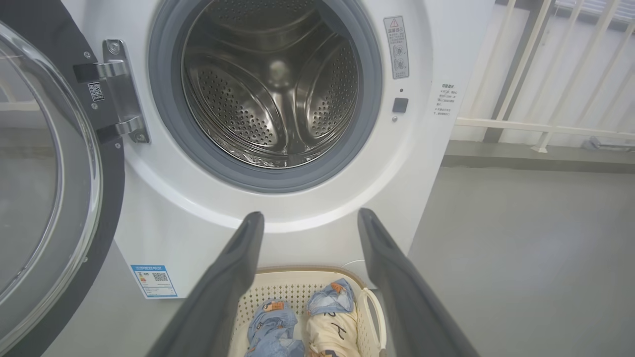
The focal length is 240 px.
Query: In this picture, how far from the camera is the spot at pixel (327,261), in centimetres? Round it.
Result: 52 centimetres.
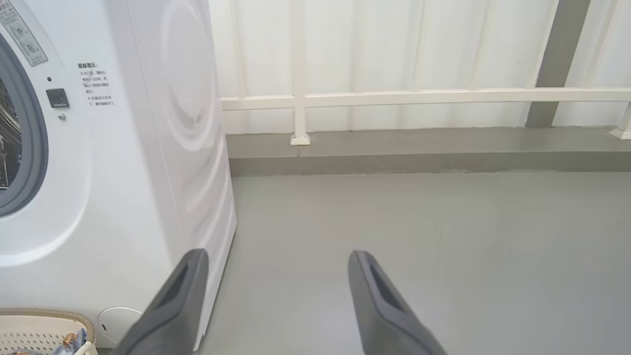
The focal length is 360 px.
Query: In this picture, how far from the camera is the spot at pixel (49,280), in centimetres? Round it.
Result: 49 centimetres.
